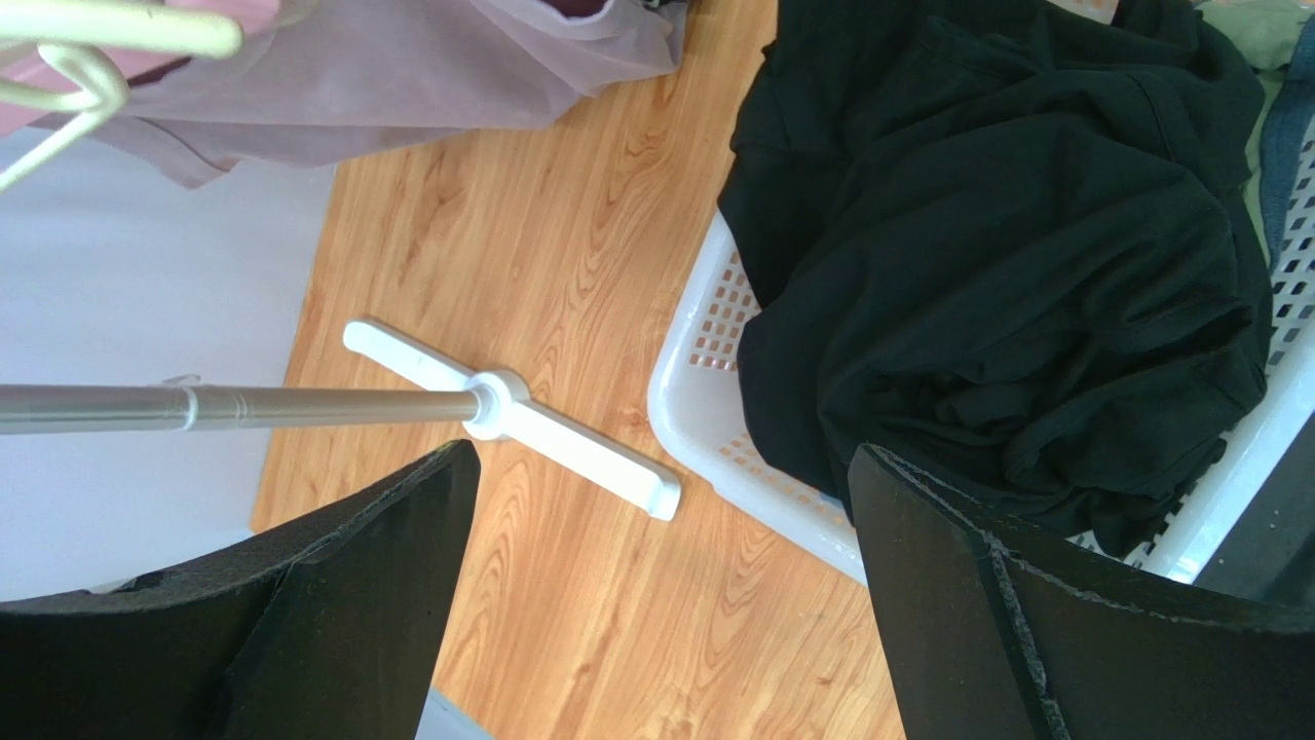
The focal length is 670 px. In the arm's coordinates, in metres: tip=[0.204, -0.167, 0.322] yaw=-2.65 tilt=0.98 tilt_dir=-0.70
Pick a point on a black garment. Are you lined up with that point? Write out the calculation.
Black garment: pixel (983, 209)
Where the gripper would land if it went straight down: (852, 421)
Gap right in the picture ≈ 0.055 m
Gap up in the picture ≈ 0.088 m
Picture right, in the arm's axes = (cos(yaw), sin(yaw)) = (cos(-2.65), sin(-2.65)) = (-0.882, -0.472)
Picture up, in the arm's axes = (-sin(yaw), cos(yaw)) = (0.472, -0.882)
Move = gap right · picture right + gap up · picture up = 0.055 · (-0.882, -0.472) + 0.088 · (0.472, -0.882) = (-0.007, -0.104) m
Target = tip + move = (0.204, -0.167) + (-0.007, -0.104) = (0.197, -0.271) m
Distance to move = √((-0.007)² + (-0.104)²) = 0.104 m
Lined up (within 0.02 m)? 0.104 ≥ 0.02, so no
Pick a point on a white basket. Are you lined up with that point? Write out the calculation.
White basket: pixel (696, 412)
Where the gripper would land if it went straight down: (852, 421)
Gap right in the picture ≈ -0.099 m
Gap up in the picture ≈ -0.001 m
Picture right, in the arm's axes = (cos(yaw), sin(yaw)) = (cos(-2.65), sin(-2.65)) = (-0.882, -0.472)
Picture up, in the arm's axes = (-sin(yaw), cos(yaw)) = (0.472, -0.882)
Move = gap right · picture right + gap up · picture up = -0.099 · (-0.882, -0.472) + (-0.001) · (0.472, -0.882) = (0.087, 0.048) m
Target = tip + move = (0.204, -0.167) + (0.087, 0.048) = (0.291, -0.119) m
Distance to move = √(0.087² + 0.048²) = 0.099 m
Lined up (within 0.02 m)? 0.099 ≥ 0.02, so no
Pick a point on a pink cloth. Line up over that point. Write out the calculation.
Pink cloth: pixel (395, 73)
Where the gripper would land if it went straight down: (852, 421)
Gap right in the picture ≈ -0.292 m
Gap up in the picture ≈ 0.215 m
Picture right, in the arm's axes = (cos(yaw), sin(yaw)) = (cos(-2.65), sin(-2.65)) = (-0.882, -0.472)
Picture up, in the arm's axes = (-sin(yaw), cos(yaw)) = (0.472, -0.882)
Move = gap right · picture right + gap up · picture up = -0.292 · (-0.882, -0.472) + 0.215 · (0.472, -0.882) = (0.359, -0.052) m
Target = tip + move = (0.204, -0.167) + (0.359, -0.052) = (0.563, -0.219) m
Distance to move = √(0.359² + (-0.052)²) = 0.363 m
Lined up before the move (within 0.02 m)? 0.363 ≥ 0.02, so no
